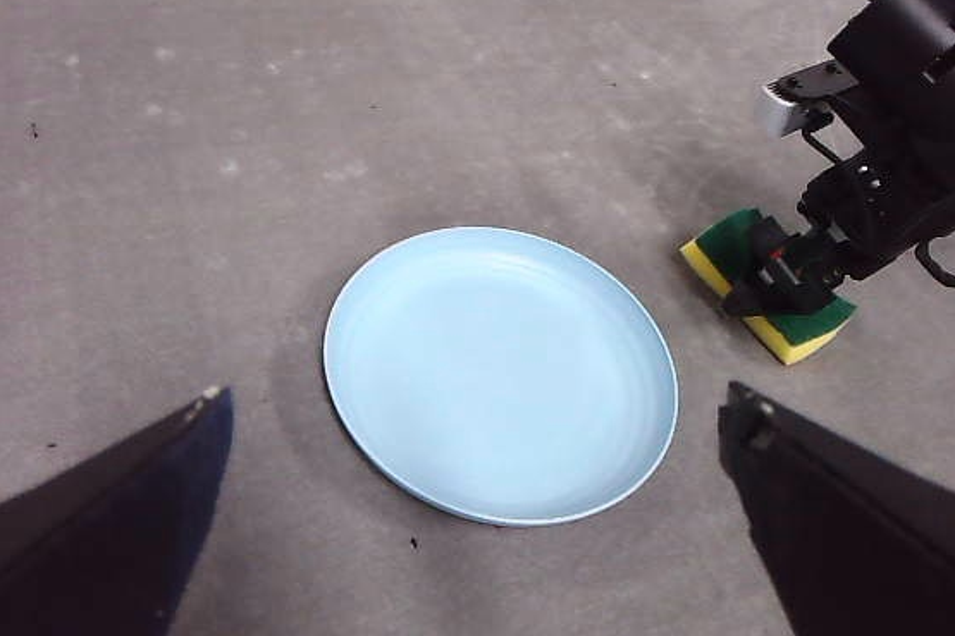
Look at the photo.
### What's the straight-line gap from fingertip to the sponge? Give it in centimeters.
42.1

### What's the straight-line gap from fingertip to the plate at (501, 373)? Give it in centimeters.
32.3

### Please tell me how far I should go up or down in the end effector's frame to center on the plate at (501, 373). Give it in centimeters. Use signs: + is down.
15.2

